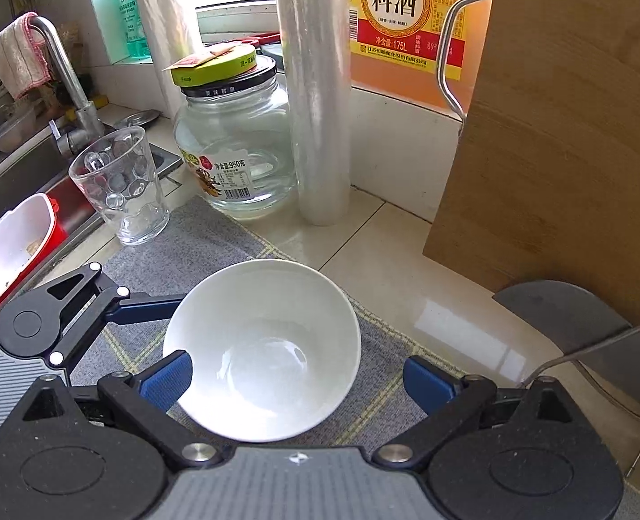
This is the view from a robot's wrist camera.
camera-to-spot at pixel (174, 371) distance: 10.8 cm
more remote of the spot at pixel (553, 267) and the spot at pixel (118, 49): the spot at pixel (118, 49)
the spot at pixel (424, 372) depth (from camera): 11.0 cm
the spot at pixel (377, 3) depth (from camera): 19.3 cm
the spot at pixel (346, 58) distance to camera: 19.6 cm
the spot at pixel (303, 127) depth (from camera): 23.6 cm
